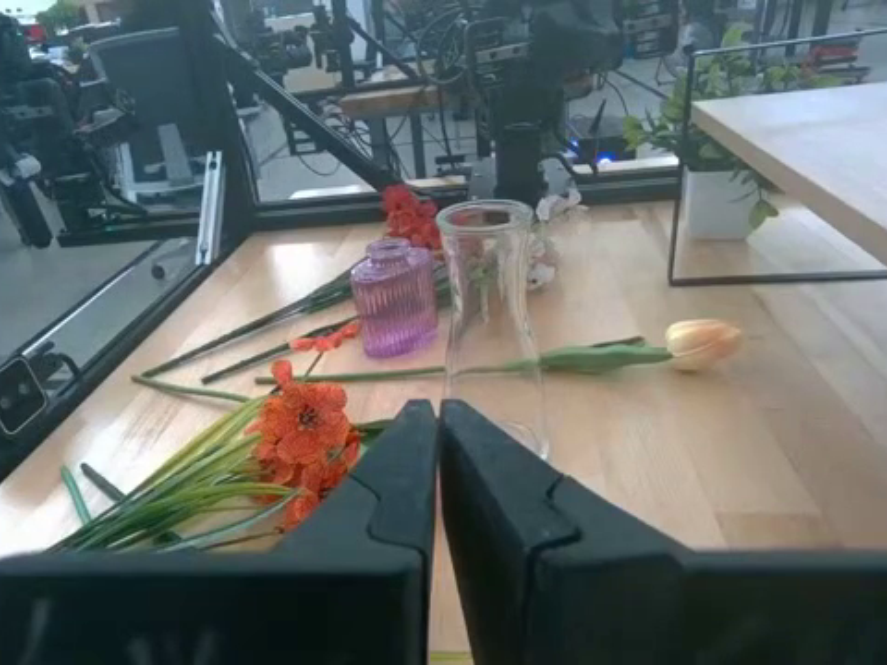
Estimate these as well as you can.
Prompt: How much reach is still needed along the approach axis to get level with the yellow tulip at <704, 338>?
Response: around 252 millimetres

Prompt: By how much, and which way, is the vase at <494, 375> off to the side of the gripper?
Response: right: 45 millimetres

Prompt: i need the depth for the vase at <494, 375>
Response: around 305 millimetres

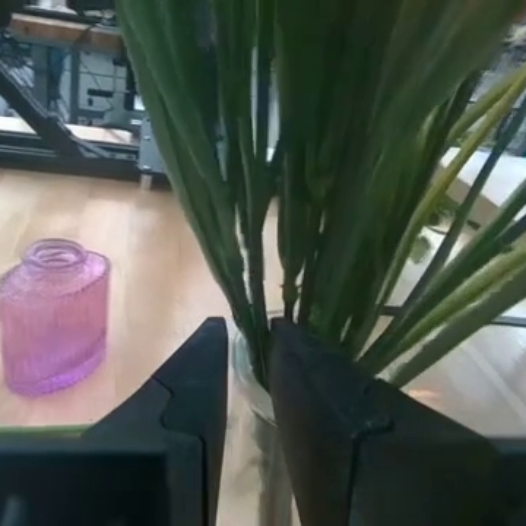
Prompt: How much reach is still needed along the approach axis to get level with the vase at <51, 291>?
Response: around 132 millimetres

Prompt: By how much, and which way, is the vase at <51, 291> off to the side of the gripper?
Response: left: 92 millimetres

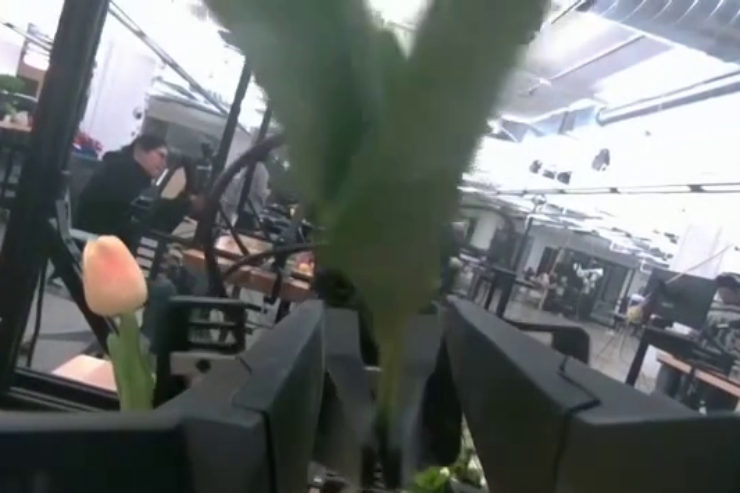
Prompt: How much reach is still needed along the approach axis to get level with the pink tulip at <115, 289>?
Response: around 128 millimetres

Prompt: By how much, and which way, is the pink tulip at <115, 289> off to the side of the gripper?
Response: left: 140 millimetres

